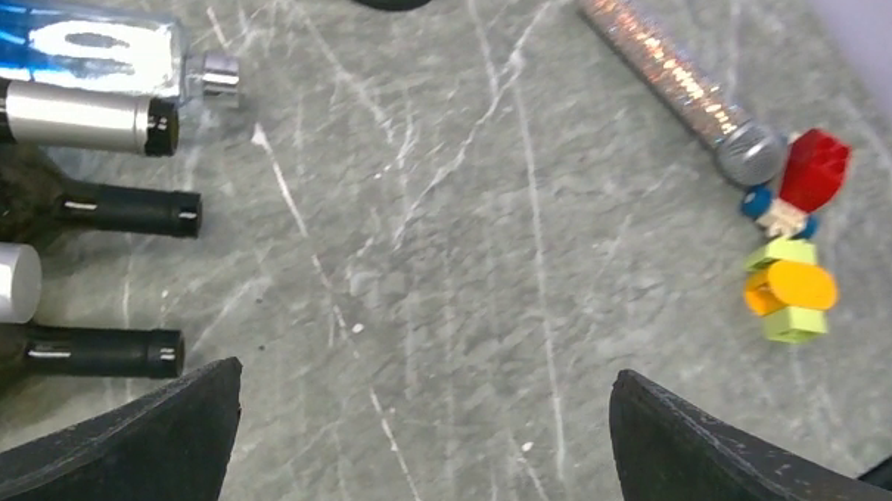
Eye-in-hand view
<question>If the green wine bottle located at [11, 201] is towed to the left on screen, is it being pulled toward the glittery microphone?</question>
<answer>no</answer>
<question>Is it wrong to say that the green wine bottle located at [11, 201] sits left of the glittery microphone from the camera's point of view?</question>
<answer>no</answer>
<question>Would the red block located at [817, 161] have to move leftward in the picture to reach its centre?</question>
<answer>yes</answer>
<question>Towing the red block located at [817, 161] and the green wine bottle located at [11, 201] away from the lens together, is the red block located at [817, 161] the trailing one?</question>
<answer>no</answer>
